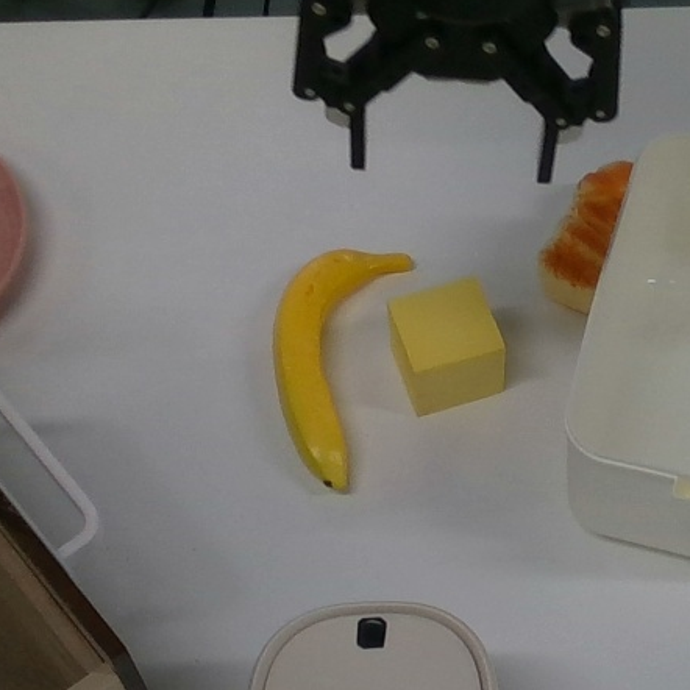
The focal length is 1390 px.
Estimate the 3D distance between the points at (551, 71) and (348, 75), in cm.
9.5
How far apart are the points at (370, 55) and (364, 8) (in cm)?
2.8
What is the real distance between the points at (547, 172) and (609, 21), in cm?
9.3
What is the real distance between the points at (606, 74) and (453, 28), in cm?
7.3
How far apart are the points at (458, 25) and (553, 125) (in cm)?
7.1
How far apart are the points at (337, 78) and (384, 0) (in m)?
0.056
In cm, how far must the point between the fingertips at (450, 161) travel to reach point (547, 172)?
5.0
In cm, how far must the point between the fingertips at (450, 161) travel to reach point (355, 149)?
5.0
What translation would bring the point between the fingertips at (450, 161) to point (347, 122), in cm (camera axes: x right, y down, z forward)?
-4.8, -1.1, -3.0
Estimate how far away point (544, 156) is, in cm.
68.0
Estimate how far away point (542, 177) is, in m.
0.691
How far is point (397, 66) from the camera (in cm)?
62.5
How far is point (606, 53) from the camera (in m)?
0.624
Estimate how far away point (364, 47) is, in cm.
64.7
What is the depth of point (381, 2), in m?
0.604
